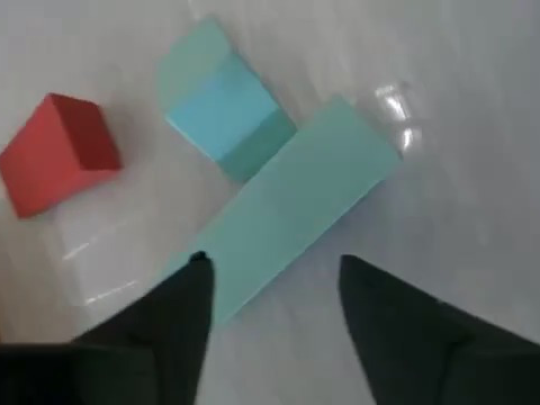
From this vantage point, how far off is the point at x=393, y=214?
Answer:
128 millimetres.
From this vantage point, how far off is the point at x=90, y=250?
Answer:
151 millimetres.
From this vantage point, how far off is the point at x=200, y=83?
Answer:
107 millimetres.
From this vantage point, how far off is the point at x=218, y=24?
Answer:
131 millimetres.
